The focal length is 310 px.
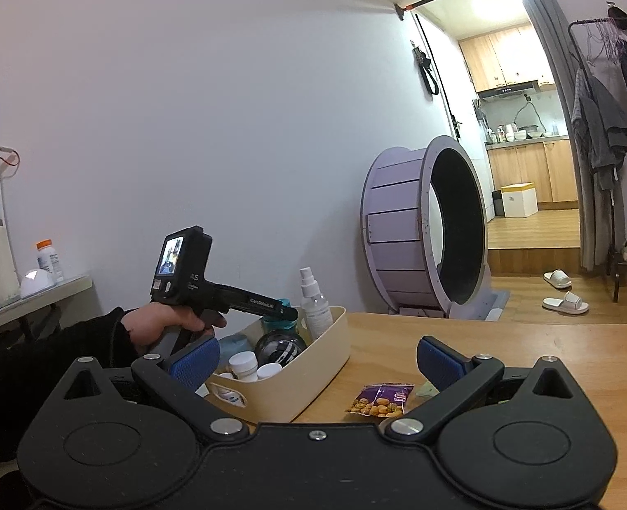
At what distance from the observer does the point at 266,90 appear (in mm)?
1048

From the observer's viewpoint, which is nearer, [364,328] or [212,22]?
[364,328]

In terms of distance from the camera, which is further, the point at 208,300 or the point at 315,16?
the point at 315,16

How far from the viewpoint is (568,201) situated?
2.336 metres

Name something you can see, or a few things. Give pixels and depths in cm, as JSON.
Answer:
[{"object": "beige basket", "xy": [309, 383], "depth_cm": 32.5}, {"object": "purple snack packet", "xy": [381, 399], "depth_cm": 28.2}, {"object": "wooden table", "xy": [515, 333], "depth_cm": 33.6}]

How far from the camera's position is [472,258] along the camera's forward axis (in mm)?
1530

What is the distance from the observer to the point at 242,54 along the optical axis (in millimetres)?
967

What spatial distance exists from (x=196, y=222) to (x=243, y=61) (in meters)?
0.642

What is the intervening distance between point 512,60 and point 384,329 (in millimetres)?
3753

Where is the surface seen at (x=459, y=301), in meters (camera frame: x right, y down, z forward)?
(0.689, 0.218, 1.330)

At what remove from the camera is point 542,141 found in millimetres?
2411

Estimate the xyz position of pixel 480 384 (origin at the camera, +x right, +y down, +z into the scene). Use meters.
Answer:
(0.046, 0.035, 0.070)

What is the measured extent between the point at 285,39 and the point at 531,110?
10.676 feet

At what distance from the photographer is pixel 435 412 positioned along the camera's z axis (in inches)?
2.35

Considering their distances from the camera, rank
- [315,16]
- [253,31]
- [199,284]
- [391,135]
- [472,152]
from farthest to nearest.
[472,152]
[391,135]
[315,16]
[253,31]
[199,284]

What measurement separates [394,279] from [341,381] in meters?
0.869

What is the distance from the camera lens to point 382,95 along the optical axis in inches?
61.12

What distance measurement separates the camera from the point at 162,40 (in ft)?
2.485
